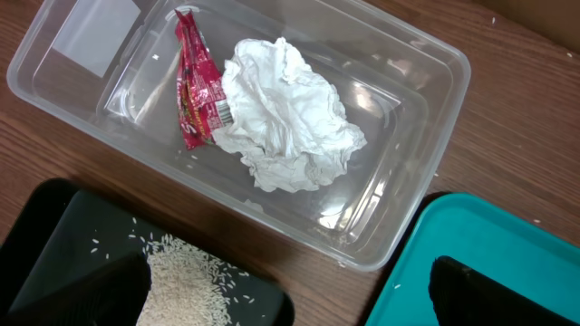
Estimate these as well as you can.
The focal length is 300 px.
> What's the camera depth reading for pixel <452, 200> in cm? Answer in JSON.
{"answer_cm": 31.1}
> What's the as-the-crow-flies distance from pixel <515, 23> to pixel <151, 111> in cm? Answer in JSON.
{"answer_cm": 43.3}
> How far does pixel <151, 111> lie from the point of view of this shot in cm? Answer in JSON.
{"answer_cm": 32.1}
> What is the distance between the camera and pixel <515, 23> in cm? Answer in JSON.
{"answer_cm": 34.5}
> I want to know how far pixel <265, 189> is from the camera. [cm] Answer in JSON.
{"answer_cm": 30.7}
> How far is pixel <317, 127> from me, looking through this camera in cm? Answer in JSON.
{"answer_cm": 29.7}
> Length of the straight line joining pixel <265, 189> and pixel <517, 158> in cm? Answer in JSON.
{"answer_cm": 28.4}
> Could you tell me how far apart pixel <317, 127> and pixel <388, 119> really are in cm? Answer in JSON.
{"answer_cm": 8.7}
